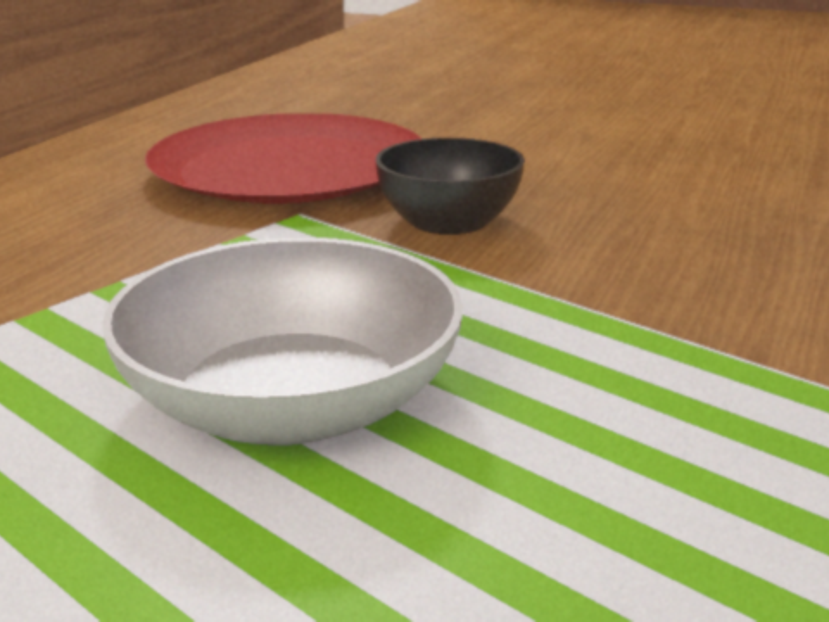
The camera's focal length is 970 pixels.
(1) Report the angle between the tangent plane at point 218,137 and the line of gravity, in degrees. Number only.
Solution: 64
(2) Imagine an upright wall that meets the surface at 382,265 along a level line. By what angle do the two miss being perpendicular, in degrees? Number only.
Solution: 77
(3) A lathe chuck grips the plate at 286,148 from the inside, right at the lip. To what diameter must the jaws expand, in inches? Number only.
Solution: 7.2
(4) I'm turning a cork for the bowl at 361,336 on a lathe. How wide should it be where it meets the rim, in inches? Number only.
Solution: 5.2
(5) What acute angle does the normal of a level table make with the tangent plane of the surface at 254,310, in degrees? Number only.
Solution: 46
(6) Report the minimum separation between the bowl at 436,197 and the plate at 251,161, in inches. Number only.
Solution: 0.4
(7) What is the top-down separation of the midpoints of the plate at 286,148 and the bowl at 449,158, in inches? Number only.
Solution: 5.6
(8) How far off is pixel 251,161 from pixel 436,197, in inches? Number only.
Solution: 7.6
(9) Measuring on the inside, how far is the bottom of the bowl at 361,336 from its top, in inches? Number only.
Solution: 1.4
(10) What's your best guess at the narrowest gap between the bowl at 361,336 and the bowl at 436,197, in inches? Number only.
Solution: 3.6
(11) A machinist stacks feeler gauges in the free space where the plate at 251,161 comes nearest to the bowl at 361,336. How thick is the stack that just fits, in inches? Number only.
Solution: 5.0
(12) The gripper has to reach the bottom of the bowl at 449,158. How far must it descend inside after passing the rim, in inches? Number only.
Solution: 1.3
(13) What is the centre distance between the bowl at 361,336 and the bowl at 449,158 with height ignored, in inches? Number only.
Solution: 8.0
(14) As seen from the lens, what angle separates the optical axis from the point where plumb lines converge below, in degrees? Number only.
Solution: 64
